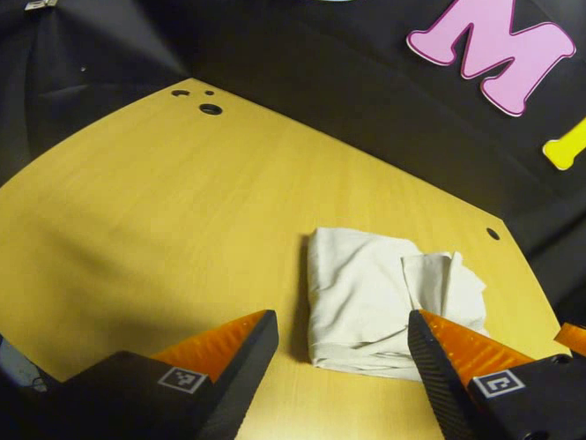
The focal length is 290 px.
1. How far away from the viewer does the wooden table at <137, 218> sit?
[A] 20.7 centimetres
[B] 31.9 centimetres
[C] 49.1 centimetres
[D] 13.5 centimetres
B
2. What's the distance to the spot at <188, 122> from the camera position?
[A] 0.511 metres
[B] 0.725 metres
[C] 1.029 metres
A
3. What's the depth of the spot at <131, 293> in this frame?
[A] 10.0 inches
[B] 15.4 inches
A
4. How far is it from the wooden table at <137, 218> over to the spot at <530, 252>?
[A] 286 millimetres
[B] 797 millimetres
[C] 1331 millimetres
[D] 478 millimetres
C
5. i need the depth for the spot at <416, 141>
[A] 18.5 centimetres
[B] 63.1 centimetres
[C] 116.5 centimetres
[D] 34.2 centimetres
B
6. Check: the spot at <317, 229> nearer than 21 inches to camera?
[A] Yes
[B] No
A
